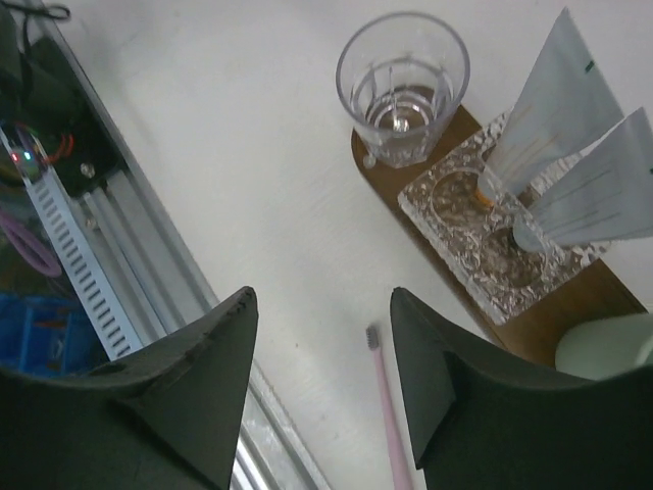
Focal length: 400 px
**Question:** If I'm looking through this camera, how far away is the crystal holder at pixel <471, 241>?
**Answer:** It's roughly 9.3 inches from the lens.

**Question:** Determine the distance from the pink toothbrush at pixel <388, 419> to the mint-green cup at pixel <607, 348>.
**Answer:** Roughly 7.2 inches.

**Question:** How much further away from here is pixel <245, 180> than the mint-green cup at pixel <607, 348>?
**Answer:** It's 7.2 inches farther away.

